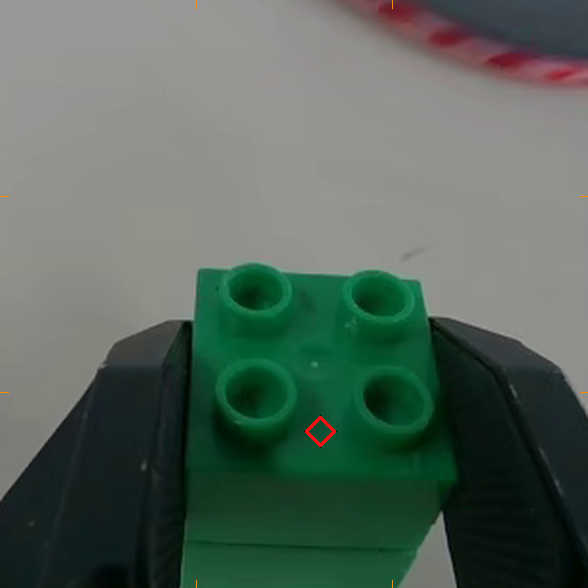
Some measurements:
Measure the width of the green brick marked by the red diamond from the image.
I'd say 2.7 cm.
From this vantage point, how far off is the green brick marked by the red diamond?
Roughly 8.4 cm.
